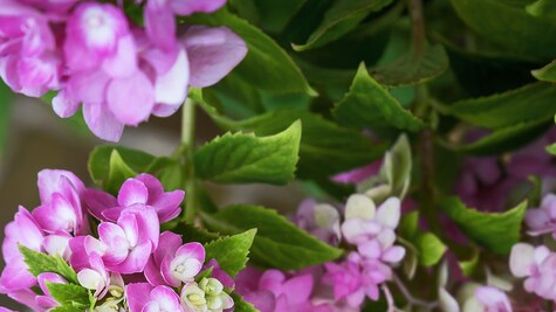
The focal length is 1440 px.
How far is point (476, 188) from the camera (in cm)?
79.6
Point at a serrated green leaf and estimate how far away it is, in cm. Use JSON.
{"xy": [273, 237], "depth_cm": 68.2}
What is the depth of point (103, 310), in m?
0.601
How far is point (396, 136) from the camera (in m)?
0.730
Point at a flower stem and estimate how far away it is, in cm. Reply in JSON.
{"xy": [189, 159], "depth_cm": 72.0}
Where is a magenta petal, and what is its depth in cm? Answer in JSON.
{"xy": [212, 54], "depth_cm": 58.6}
